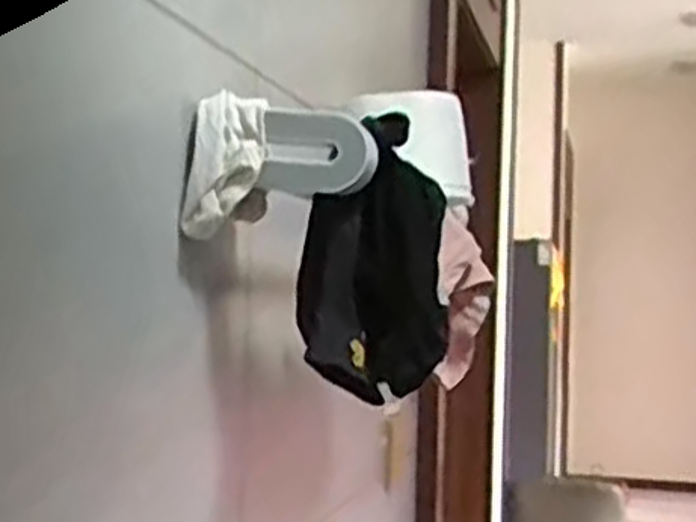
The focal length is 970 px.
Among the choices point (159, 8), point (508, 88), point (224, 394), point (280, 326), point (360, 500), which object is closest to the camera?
point (159, 8)

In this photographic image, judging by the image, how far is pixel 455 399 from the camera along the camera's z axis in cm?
232.3

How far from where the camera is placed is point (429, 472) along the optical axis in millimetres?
1411

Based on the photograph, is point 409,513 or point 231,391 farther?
point 409,513

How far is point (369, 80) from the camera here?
141.6cm

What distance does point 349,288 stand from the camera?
2.135 ft

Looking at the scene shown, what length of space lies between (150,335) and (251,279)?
0.168 metres

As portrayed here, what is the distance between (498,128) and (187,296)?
1760 millimetres

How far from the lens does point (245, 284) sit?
0.758m

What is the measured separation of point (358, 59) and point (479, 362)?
1112 millimetres

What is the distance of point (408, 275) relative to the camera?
25.14 inches

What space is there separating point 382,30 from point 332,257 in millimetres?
838

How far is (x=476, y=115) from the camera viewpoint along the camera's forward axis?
7.489 ft

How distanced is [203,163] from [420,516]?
0.928 m

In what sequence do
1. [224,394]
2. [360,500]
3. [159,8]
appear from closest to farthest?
[159,8], [224,394], [360,500]

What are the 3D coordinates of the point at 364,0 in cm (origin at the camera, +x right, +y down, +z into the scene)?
(2.4, -37.5, 139.1)

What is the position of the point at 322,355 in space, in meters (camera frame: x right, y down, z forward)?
(-0.017, 0.061, 0.628)

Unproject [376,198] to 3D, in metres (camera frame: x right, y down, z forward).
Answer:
(0.020, -0.043, 0.659)

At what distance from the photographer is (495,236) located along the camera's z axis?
241.6 cm

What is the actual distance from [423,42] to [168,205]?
881mm

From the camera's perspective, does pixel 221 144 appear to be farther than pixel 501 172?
No

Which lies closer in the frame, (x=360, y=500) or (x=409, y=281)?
(x=409, y=281)

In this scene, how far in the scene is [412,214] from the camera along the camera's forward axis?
646mm
